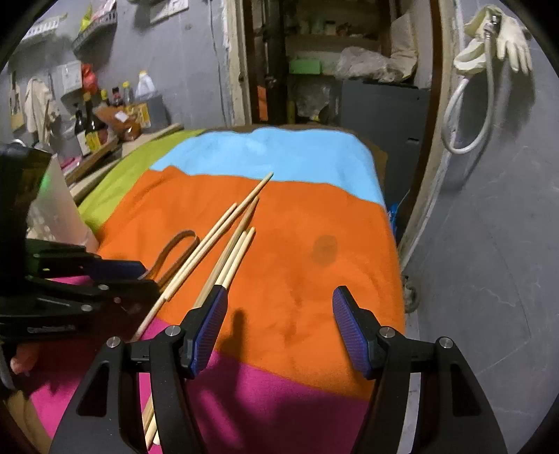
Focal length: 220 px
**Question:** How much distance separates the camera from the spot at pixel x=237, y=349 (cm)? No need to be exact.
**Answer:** 12 centimetres

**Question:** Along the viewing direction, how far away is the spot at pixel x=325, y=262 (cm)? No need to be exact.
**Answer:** 16 centimetres

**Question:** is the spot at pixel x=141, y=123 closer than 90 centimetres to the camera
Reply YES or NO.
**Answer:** YES

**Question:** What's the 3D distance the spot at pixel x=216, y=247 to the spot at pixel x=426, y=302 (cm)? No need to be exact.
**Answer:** 96 centimetres

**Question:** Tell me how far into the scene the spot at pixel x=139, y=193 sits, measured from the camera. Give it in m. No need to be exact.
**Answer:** 0.26 metres

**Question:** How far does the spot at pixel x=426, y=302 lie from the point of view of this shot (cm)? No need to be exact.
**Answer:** 75 centimetres

